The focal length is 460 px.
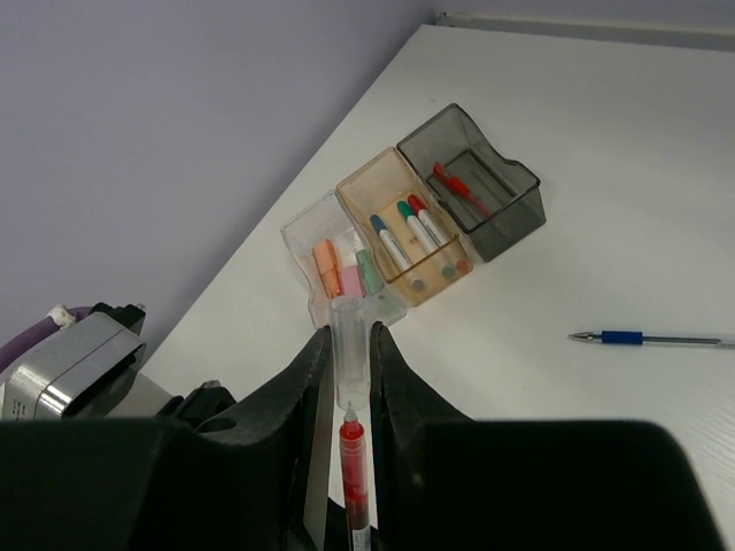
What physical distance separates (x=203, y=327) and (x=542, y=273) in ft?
1.411

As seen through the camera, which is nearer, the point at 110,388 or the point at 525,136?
the point at 110,388

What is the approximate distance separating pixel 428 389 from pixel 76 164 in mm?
553

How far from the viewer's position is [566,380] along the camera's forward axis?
36.8cm

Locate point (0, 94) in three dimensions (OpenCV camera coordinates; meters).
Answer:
(-0.359, -0.179, 0.437)

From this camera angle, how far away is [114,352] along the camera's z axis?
0.167m

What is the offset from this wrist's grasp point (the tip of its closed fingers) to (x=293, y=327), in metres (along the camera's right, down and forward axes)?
(-0.084, 0.038, 0.383)

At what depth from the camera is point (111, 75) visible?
48.8 cm

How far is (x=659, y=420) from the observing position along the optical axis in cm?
32.6

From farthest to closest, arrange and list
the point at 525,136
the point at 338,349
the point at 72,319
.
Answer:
the point at 525,136
the point at 72,319
the point at 338,349

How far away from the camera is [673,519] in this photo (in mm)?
30

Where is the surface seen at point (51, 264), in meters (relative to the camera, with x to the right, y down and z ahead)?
(-0.376, -0.017, 0.529)

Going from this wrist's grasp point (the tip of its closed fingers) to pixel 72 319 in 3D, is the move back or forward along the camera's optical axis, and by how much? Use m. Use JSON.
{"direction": "forward", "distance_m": 0.022}

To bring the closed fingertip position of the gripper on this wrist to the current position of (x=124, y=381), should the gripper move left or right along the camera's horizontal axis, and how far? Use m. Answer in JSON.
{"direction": "left", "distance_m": 0.094}

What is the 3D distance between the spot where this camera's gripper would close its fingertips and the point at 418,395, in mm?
62

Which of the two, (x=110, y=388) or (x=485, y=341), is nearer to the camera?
(x=110, y=388)

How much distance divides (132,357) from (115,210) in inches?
17.62

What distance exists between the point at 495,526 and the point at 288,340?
1.669 ft

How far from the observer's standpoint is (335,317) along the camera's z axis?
0.472 feet

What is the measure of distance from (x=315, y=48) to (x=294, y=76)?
1.92 inches

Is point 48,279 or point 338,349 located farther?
point 48,279

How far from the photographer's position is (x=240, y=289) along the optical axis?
1.986 feet

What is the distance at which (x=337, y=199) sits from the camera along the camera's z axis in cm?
52.3

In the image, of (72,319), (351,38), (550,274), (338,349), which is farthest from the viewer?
(351,38)

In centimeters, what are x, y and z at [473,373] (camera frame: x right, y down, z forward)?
(9.3, 8.5, 40.7)

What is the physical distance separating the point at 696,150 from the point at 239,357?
20.51 inches

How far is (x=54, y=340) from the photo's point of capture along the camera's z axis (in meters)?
0.159
